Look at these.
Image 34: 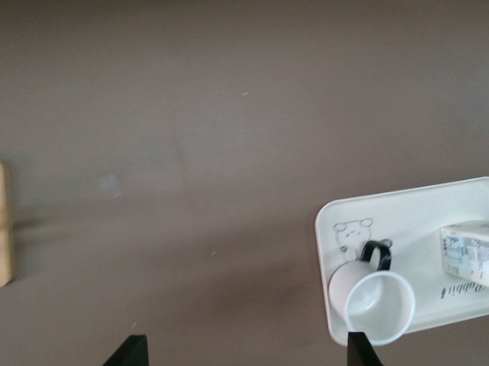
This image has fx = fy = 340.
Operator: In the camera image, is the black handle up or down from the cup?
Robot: up
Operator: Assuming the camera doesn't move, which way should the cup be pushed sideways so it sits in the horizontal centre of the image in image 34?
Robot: left
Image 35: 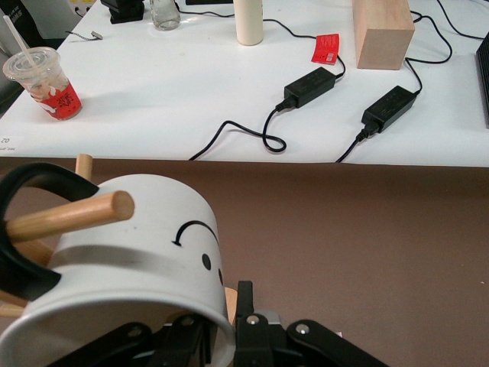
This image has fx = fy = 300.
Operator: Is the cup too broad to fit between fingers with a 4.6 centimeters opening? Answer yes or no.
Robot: Yes.
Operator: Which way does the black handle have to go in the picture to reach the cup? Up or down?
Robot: up
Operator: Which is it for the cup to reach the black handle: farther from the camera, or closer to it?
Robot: closer
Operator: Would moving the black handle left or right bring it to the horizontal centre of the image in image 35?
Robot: right
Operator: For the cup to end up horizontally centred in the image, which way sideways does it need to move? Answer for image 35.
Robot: right
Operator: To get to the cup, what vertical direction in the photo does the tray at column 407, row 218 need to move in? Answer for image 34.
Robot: down
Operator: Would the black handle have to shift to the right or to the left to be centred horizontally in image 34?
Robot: left
